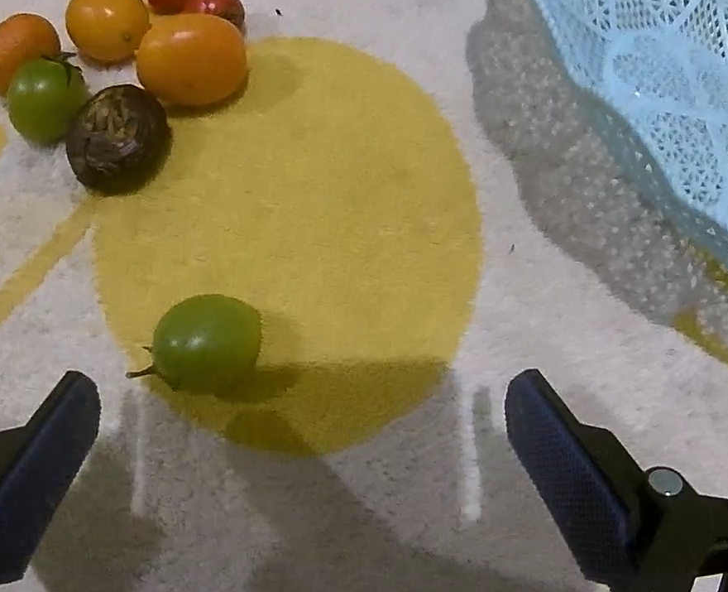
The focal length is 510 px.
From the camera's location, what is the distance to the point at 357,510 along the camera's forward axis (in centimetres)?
13.4

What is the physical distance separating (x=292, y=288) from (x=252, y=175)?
0.044m

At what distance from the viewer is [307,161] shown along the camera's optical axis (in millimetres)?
169

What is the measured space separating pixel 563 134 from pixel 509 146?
0.076 feet

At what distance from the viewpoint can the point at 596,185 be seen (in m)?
0.161

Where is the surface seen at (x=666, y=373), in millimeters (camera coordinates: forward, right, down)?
(141, 97, 27)

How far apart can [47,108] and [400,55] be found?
0.139 metres

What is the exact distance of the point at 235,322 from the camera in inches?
5.17

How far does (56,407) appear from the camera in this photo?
0.087 m

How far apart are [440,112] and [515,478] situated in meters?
0.125

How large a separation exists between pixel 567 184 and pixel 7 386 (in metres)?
0.202

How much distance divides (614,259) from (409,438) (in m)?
0.086

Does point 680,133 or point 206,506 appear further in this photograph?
point 680,133

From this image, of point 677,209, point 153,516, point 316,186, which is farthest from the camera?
point 316,186

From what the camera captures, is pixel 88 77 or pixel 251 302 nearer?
pixel 251 302

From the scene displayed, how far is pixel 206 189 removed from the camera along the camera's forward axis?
0.543 feet

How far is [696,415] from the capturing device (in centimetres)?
13.7

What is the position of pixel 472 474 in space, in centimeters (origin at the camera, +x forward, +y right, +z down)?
(13.7, 3.2, 5.1)

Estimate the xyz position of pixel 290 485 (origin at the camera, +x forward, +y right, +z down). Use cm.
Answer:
(13.6, -1.9, 5.4)

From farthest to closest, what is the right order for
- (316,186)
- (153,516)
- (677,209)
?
1. (316,186)
2. (153,516)
3. (677,209)

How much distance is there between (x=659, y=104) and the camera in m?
0.173

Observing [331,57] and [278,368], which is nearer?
[278,368]

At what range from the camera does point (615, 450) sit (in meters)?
0.083
